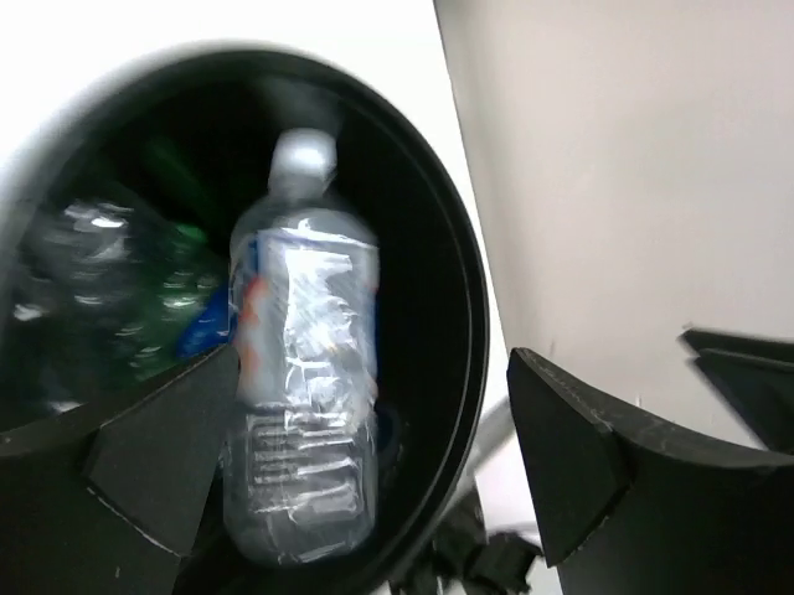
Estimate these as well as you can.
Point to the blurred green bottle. (173, 236)
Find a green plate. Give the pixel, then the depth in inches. I can't find the green plate in this picture.
